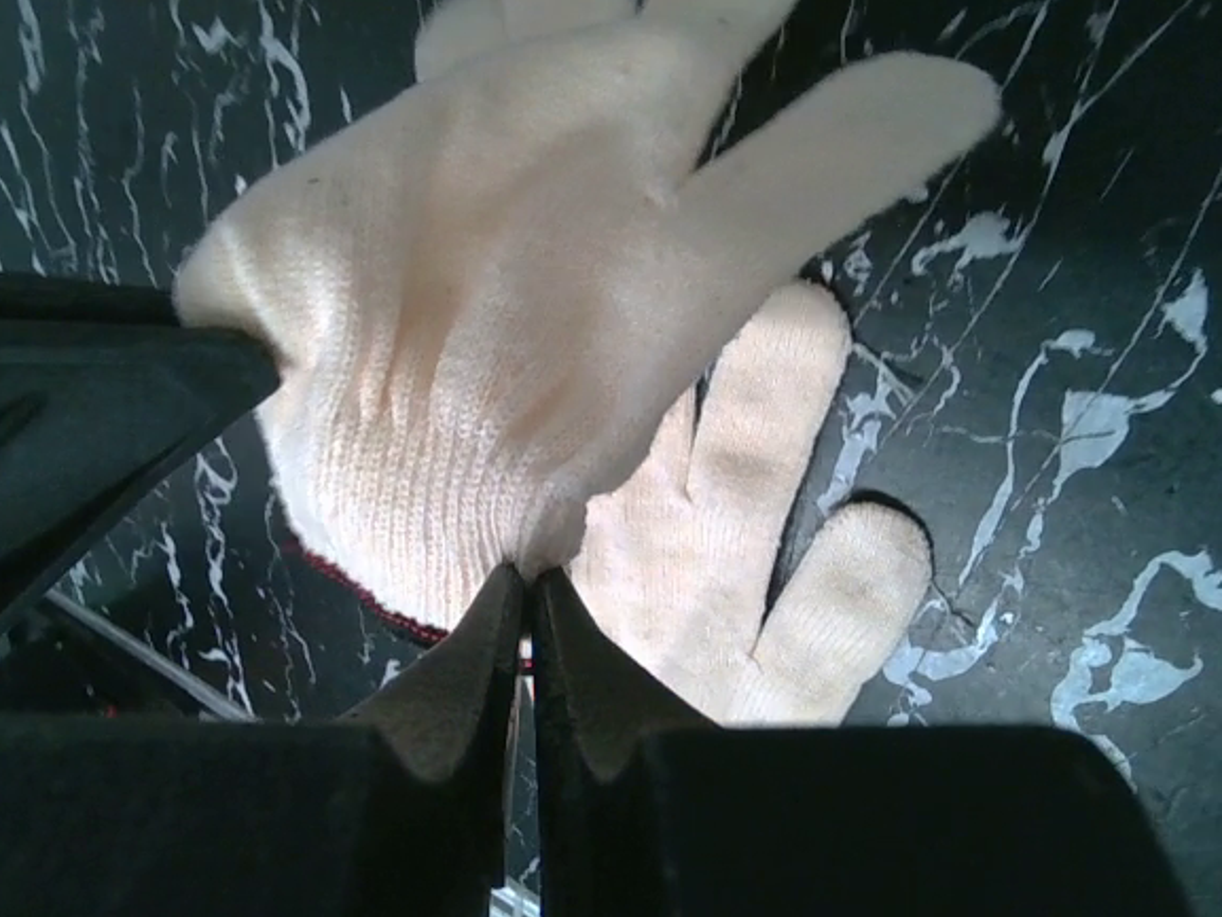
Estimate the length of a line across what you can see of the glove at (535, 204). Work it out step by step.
Real size ≈ 6.5 cm
Endpoints: (415, 87), (701, 366)
Apparent size = √((701 − 415)² + (366 − 87)²) = 400 px
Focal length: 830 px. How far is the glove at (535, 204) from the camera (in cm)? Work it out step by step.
Distance = focal length × real size ÷ apparent size = 830 × 6.5 ÷ 400 = 13.5 cm
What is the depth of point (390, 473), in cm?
14.1
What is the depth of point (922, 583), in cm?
21.2
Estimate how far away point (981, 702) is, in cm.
21.6
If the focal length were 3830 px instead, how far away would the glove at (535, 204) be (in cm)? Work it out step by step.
Distance = focal length × real size ÷ apparent size = 3830 × 6.5 ÷ 400 = 62.2 cm
